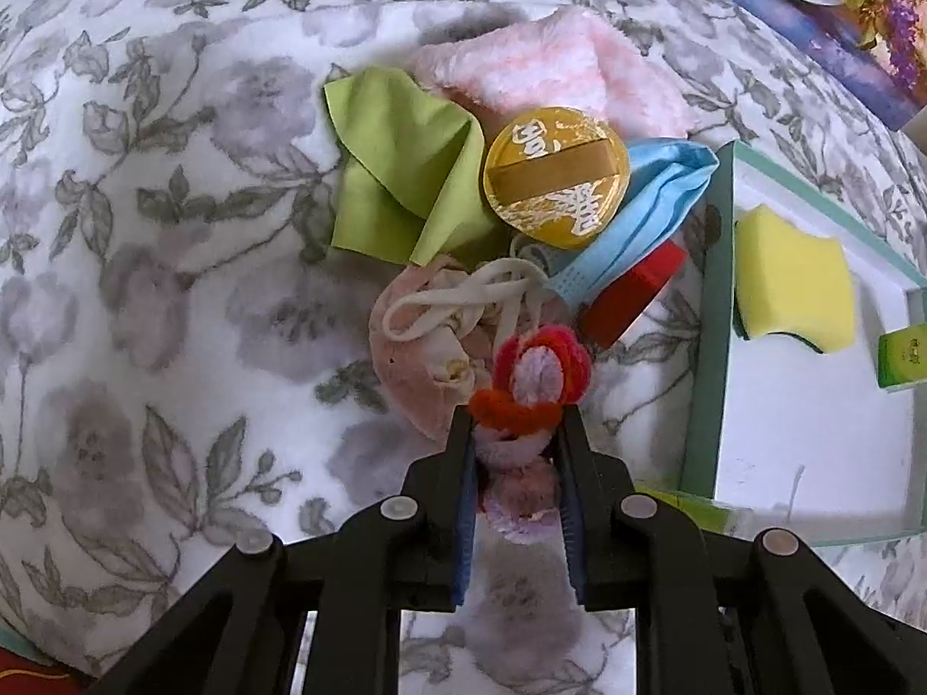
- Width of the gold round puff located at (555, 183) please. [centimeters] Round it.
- I'd put it at 5 centimeters.
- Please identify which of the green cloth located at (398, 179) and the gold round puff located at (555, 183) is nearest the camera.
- I'd say the gold round puff.
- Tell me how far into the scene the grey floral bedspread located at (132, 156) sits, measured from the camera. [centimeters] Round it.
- Close to 17 centimeters.
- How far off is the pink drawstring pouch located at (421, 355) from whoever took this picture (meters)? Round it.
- Estimated at 0.16 meters.
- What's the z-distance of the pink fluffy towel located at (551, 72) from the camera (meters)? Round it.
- Roughly 0.18 meters from the viewpoint.
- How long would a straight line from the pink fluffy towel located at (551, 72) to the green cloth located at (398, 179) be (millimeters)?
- Estimated: 80 millimeters.
